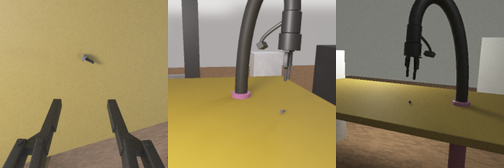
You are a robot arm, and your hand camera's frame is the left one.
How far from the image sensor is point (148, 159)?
83 millimetres

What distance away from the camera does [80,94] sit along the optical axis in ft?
0.971

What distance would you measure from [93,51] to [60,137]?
0.978 feet

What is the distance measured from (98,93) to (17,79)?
0.646 feet

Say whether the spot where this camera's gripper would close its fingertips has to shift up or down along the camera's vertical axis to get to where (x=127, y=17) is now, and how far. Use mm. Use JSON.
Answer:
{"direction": "up", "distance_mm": 132}

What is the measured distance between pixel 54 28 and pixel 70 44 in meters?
0.040

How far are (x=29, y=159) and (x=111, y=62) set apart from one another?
20.26 inches

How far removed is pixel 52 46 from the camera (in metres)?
0.240

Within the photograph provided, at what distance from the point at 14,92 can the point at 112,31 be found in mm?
274

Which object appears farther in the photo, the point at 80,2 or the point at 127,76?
the point at 127,76

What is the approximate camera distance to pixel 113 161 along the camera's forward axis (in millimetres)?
1602

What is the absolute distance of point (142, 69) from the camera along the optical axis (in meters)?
0.248

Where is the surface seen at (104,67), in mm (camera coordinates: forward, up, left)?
(252, 35, -43)

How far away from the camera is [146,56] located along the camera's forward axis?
0.233 meters

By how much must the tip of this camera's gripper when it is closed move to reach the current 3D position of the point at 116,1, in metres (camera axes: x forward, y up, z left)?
(0.052, 0.151, -0.051)

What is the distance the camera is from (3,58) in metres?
0.263

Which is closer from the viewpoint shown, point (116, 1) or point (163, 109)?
point (116, 1)

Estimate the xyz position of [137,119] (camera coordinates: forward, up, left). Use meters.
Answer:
(0.322, -0.093, -0.142)

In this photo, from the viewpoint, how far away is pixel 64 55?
247 millimetres

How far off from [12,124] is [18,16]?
1.046 feet

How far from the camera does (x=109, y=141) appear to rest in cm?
138.4

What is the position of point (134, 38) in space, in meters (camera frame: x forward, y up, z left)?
(0.218, 0.081, -0.090)

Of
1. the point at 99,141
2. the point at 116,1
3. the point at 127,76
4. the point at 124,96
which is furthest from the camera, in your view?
the point at 99,141

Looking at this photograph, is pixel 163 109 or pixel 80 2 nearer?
pixel 80 2

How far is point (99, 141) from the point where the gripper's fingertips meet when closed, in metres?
1.426

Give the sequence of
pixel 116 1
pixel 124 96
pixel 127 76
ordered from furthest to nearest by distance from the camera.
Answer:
pixel 124 96
pixel 127 76
pixel 116 1
